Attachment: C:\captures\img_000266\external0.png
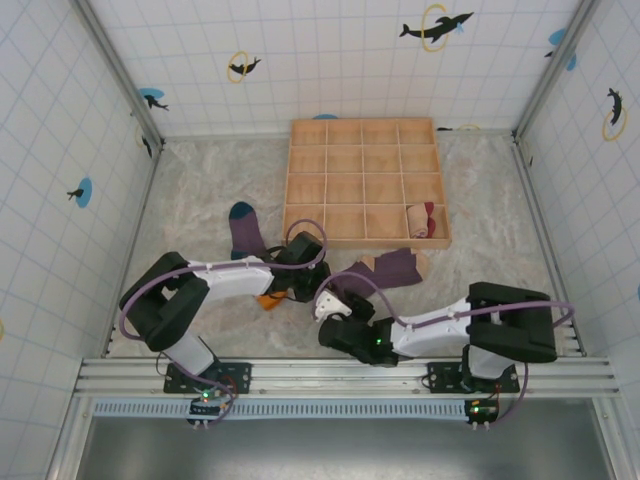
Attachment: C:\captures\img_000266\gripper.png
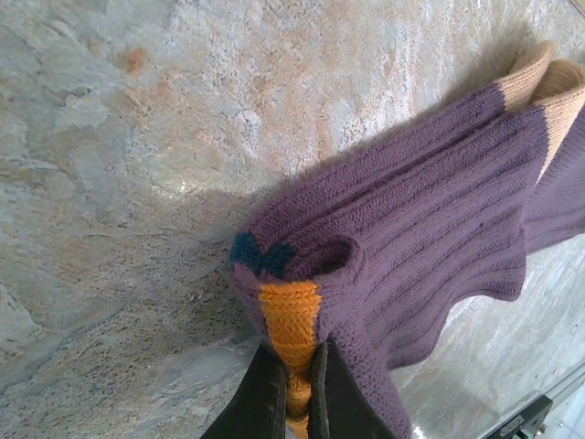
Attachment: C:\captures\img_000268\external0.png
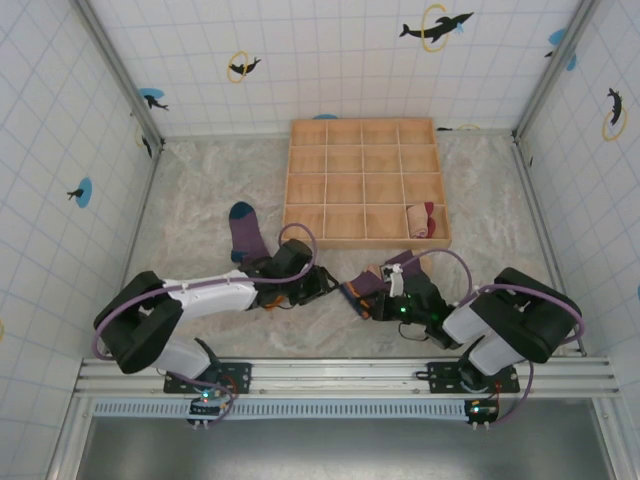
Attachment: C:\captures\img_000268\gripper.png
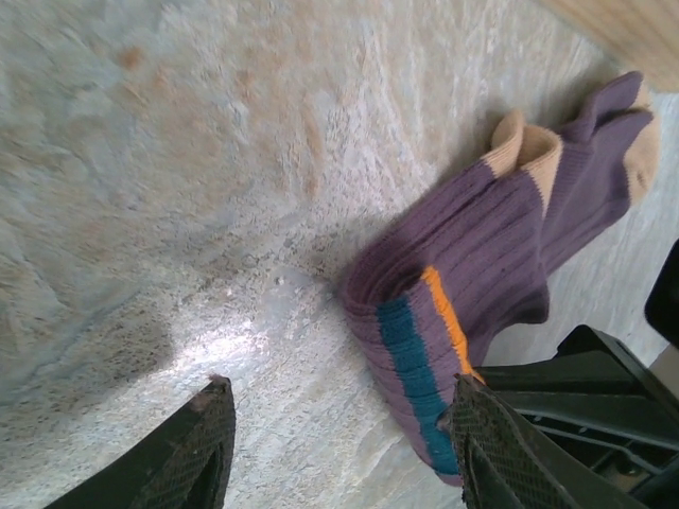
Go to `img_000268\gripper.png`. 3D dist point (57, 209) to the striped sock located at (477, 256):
0.140 metres
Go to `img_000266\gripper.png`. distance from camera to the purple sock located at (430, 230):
0.117 metres
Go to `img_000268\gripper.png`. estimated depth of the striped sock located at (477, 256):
0.166 metres
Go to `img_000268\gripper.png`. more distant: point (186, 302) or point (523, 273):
point (523, 273)
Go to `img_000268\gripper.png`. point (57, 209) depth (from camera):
0.084 metres
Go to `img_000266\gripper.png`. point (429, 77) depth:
0.107 metres
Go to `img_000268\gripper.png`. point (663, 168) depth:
0.346 metres
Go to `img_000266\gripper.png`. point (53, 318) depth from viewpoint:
0.071 metres
